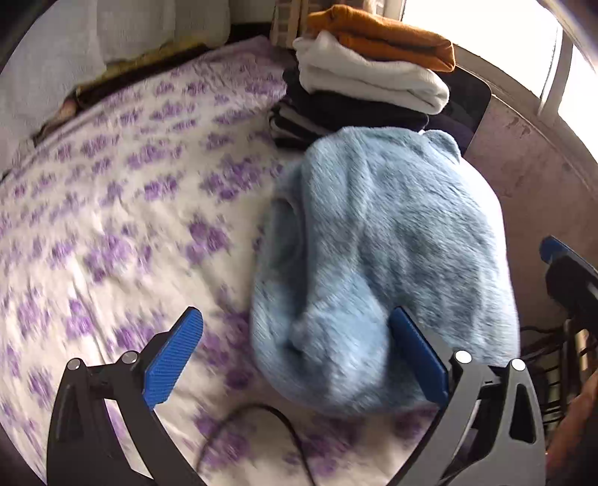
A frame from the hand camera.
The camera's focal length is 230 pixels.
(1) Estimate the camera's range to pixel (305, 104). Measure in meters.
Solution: 0.220m or so.
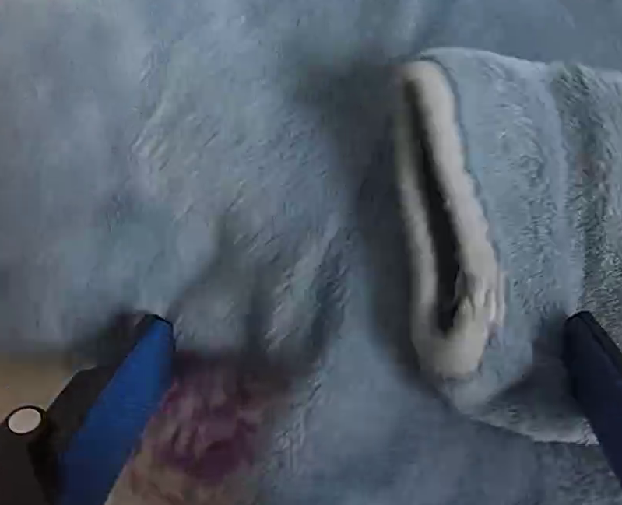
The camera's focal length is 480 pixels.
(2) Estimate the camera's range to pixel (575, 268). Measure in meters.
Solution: 0.096m or so.
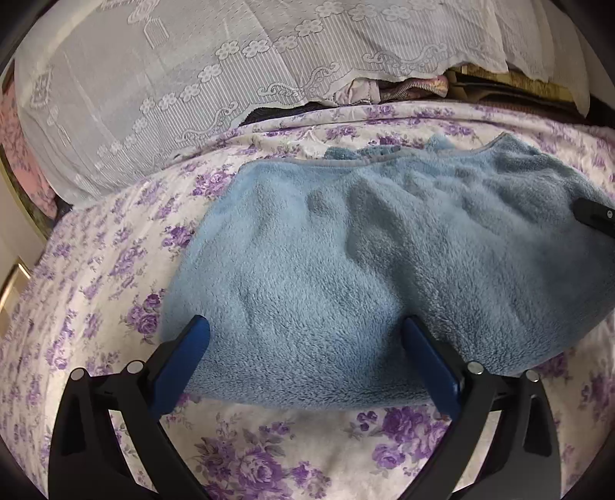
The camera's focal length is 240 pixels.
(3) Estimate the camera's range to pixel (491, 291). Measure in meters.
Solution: 0.088m or so.
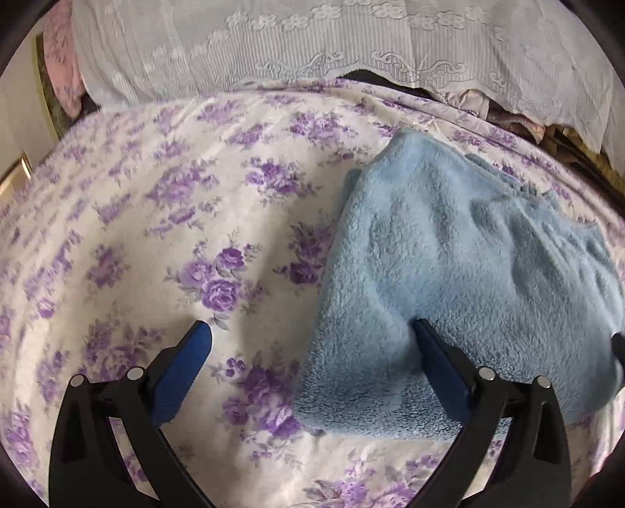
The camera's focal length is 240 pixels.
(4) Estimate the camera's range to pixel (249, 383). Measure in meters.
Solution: 0.107m or so.
